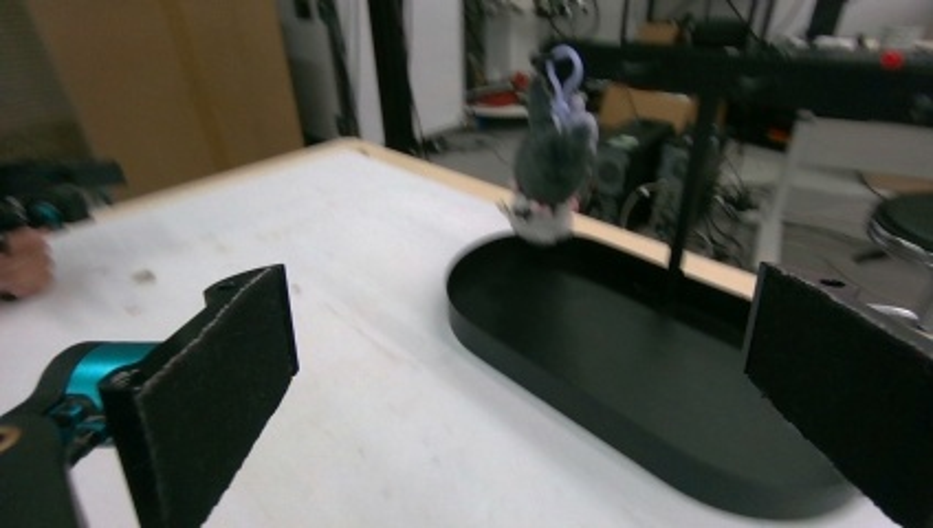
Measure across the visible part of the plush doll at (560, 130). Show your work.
True size ≈ 14.8 cm
Opposite edges: (535, 242), (577, 56)
Apparent size = √((577 - 535)² + (242 - 56)²) = 191 px
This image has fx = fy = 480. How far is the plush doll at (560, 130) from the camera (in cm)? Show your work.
Distance from the camera = focal length · true size / apparent size = 480 · 14.8 / 191 = 37.2 cm
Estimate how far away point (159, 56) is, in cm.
166.8
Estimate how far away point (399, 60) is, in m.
1.411
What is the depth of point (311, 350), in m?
0.355
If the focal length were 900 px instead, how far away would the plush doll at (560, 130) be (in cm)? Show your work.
Distance from the camera = focal length · true size / apparent size = 900 · 14.8 / 191 = 69.7 cm
